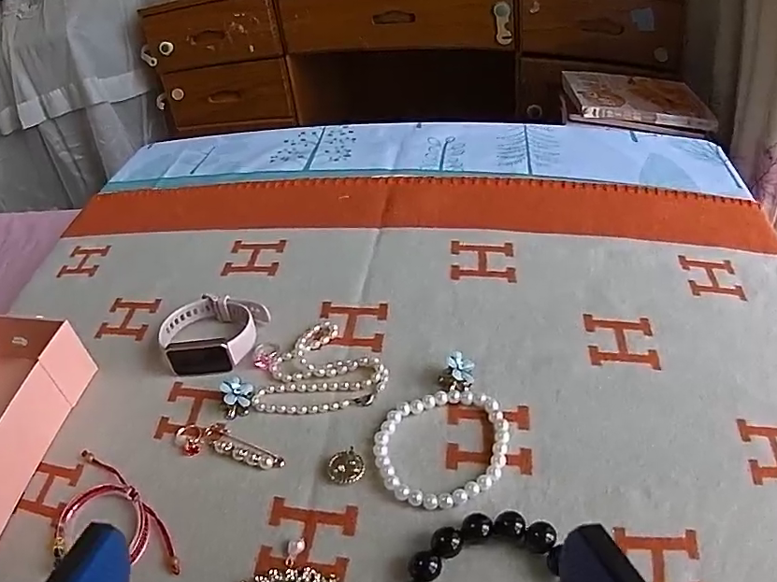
Relative to the camera, the pink watch sits at a depth of 0.350 m.
The width across the pink watch works out to 0.074 m.
The actual distance between the pink box seen at (3, 380) and the pink watch seen at (205, 355) is close to 0.181 m.
